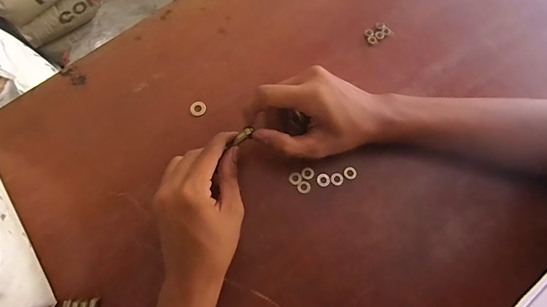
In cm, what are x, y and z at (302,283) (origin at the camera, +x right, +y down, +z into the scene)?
(2.8, 12.4, 31.0)

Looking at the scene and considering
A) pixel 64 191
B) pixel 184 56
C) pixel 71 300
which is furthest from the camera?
pixel 184 56

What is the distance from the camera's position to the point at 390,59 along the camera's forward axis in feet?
1.23

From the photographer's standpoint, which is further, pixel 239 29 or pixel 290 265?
pixel 239 29

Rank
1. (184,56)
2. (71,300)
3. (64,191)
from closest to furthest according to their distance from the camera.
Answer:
(71,300) → (64,191) → (184,56)

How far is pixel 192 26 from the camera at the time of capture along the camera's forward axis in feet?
1.25

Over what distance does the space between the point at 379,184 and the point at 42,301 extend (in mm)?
331

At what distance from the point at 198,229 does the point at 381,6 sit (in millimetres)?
345

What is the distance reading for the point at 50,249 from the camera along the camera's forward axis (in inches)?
12.46

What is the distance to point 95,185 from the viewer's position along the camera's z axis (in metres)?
0.34

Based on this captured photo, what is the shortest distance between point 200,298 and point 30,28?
0.94 m

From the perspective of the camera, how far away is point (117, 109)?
360 mm

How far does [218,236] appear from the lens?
272 millimetres

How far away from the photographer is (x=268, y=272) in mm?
313

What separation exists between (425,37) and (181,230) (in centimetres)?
35.5

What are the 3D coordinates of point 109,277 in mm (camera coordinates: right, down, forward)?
(-157, 119, 311)

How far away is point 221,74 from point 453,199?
286 mm

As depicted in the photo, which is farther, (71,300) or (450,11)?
(450,11)

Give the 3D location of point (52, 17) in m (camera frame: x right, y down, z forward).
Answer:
(-0.602, -0.370, 0.858)

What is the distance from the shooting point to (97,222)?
1.072ft

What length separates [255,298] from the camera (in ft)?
1.00

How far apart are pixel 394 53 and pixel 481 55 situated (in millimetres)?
106

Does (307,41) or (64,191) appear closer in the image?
(64,191)
